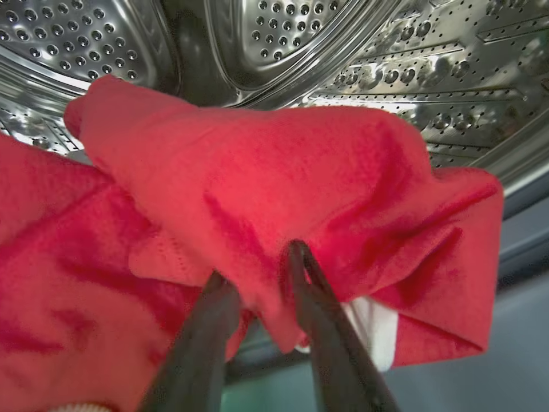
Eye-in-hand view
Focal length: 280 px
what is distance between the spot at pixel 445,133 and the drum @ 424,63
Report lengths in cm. About 6.8 cm, straight-line.
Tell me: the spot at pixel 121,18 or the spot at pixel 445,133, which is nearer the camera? the spot at pixel 445,133
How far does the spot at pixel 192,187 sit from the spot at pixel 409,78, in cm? I get 24.9 cm.
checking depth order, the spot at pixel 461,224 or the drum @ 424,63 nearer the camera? The spot at pixel 461,224 sits closer.
